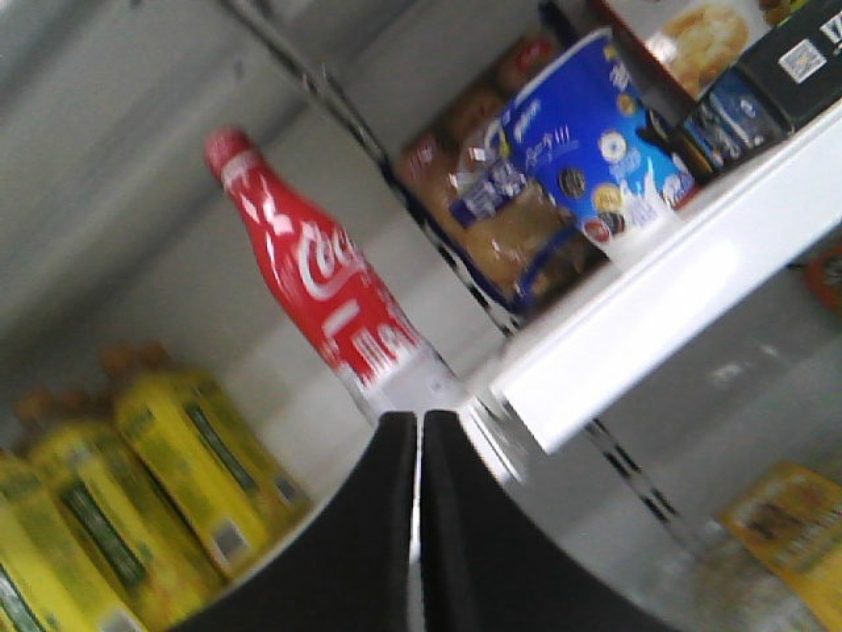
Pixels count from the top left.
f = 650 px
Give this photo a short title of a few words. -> Tilted view of a stocked shelf
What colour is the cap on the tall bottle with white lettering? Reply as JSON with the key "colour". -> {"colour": "red"}
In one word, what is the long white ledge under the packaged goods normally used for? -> Storage
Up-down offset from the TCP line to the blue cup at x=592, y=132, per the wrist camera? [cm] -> 2.7 up
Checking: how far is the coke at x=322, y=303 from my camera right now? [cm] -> 34.6
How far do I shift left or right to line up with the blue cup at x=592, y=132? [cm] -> 9.7 to the right
